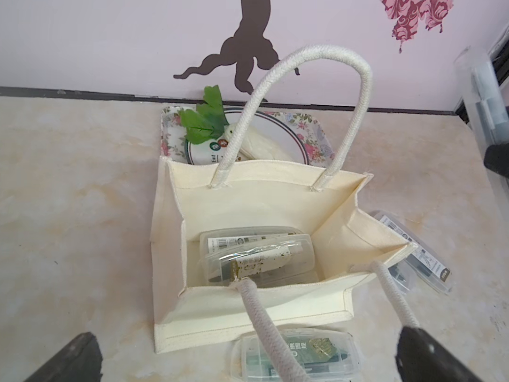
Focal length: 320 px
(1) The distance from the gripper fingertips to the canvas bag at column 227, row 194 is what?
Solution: 251 mm from the fingertips.
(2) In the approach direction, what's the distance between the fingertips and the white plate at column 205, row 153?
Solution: 392 mm.
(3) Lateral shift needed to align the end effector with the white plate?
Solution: 61 mm to the left, more or less.
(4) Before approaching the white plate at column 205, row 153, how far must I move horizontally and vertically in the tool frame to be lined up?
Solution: You'd move 61 mm to the left and 107 mm down.
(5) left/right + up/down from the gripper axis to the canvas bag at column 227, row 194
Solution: Aligning the claw with the canvas bag at column 227, row 194 in the gripper's own frame takes 19 mm to the left and 85 mm down.
